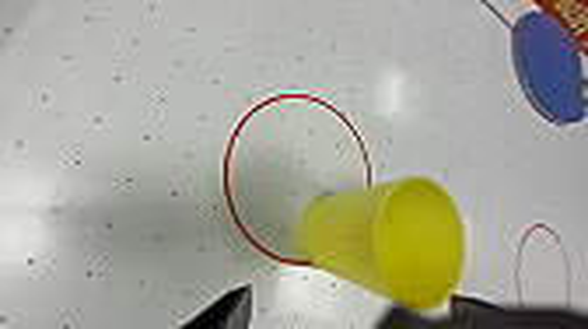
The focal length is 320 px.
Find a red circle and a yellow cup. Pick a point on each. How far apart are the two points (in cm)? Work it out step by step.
Red circle: at (281, 96), depth ~ 23.5 cm
Yellow cup: at (369, 239), depth ~ 15.8 cm
Offset in the image plane ~ 9.9 cm
Depth offset = 23.5 - 15.8 = 7.7 cm
Total distance = sqrt(offset in the image plane**2 + depth offset**2) = sqrt(9.9**2 + 7.7**2) = 12.5 cm
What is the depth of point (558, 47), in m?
0.455
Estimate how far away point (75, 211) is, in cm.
16.6
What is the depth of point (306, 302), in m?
0.224
